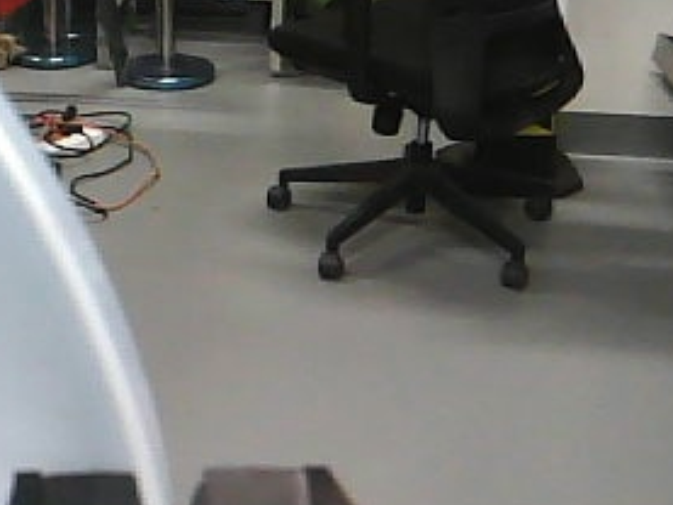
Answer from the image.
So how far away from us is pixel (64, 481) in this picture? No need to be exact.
11 centimeters
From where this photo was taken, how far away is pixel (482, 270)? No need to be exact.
269 centimeters
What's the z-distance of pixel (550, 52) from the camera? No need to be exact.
266 centimeters
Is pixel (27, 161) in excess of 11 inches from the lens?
no
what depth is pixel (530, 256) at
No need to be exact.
278 centimeters
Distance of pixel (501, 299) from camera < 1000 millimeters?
no
